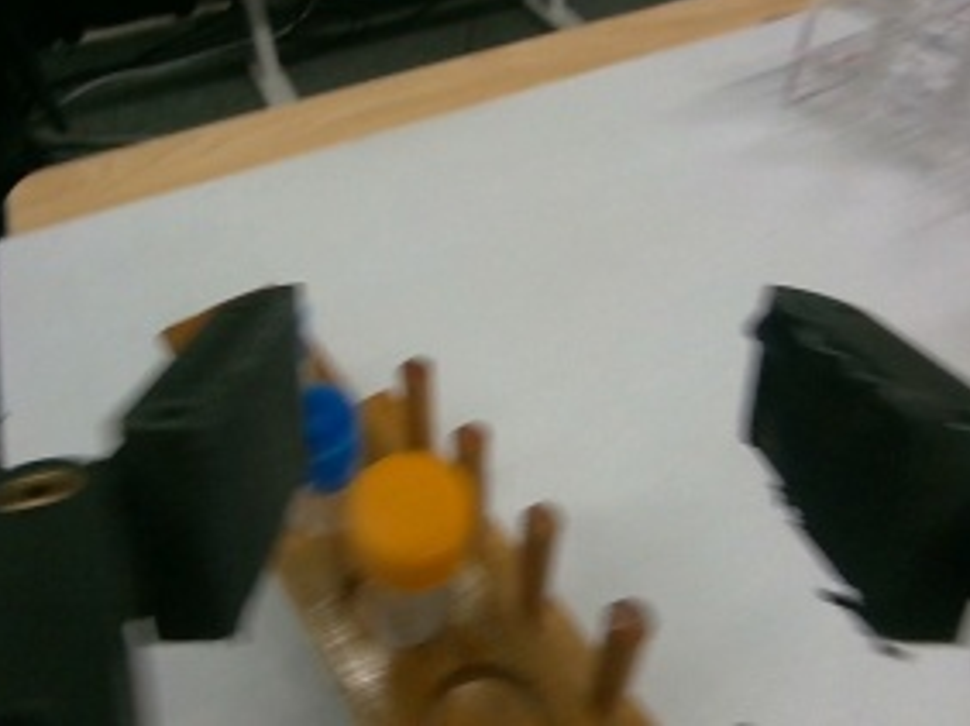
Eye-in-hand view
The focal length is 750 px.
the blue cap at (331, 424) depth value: 5.5 inches
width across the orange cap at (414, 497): 0.8 inches
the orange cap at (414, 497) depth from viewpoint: 5.0 inches
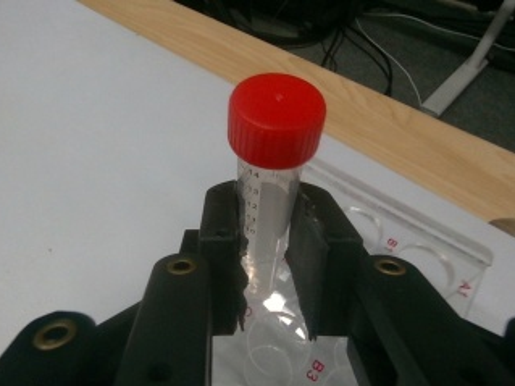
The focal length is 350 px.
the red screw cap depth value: 2.4 inches
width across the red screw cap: 0.6 inches
